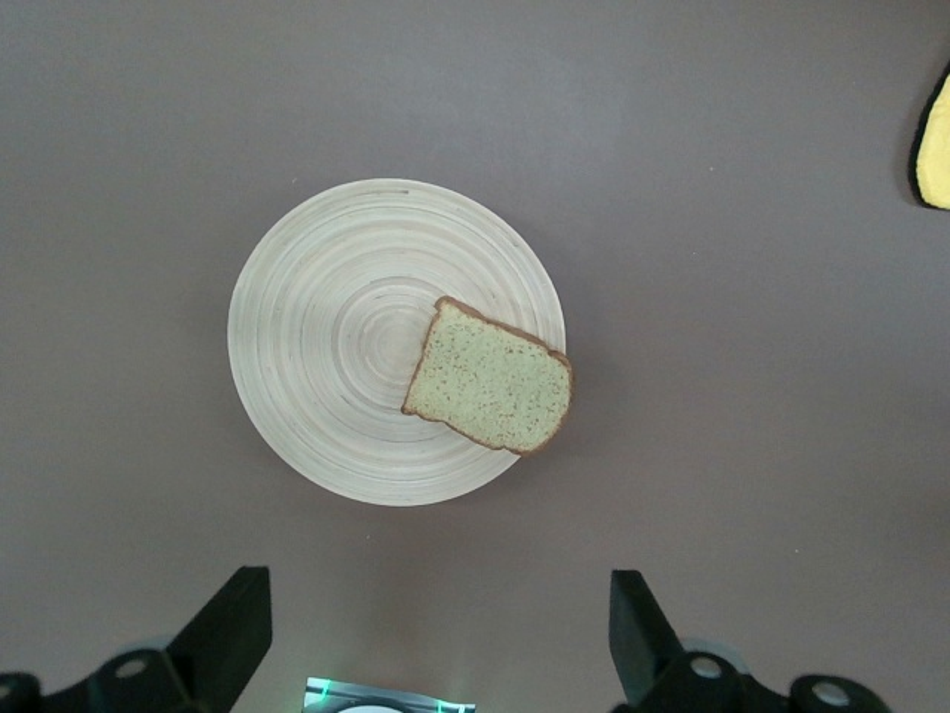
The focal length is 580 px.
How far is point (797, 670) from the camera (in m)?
0.658
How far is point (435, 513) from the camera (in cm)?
60.1
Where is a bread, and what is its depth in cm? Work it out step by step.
Pixel: (486, 379)
Edges: (422, 353), (566, 412)
Apparent span = sqrt((566 - 422)^2 + (412 - 353)^2) = 156 px
True span ≈ 14.0 cm
Depth = focal length * true span / apparent span = 580 * 14.0 / 156 = 52.1 cm
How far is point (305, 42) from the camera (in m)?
0.481
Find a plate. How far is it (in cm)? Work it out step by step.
Pixel: (337, 290)
Edges: (325, 488), (454, 193)
Apparent span = sqrt((454 - 325)^2 + (488 - 193)^2) = 322 px
True span ≈ 29.6 cm
Depth = focal length * true span / apparent span = 580 * 29.6 / 322 = 53.3 cm
